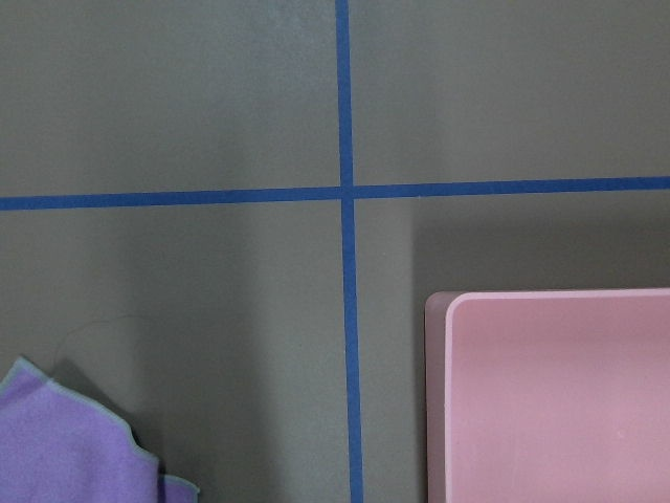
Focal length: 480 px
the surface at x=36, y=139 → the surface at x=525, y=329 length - 0.402 metres
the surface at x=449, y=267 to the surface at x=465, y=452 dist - 0.143 metres
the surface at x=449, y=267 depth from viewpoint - 0.376 metres
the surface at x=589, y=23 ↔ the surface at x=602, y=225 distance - 0.158 metres
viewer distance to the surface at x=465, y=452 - 0.374 metres
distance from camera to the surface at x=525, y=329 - 0.374 metres
